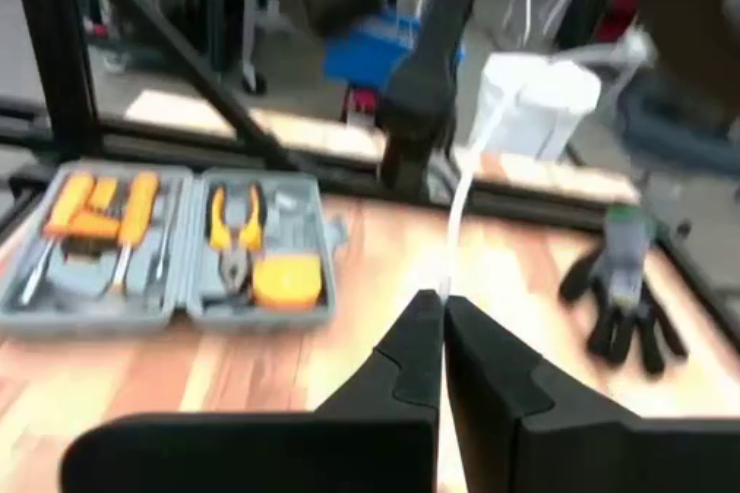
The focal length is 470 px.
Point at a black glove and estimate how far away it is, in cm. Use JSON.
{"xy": [622, 319], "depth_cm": 47.5}
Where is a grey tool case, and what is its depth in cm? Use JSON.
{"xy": [76, 309], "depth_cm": 34.5}
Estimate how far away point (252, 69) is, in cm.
225.7
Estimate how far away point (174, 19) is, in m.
2.177
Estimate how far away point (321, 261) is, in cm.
43.5
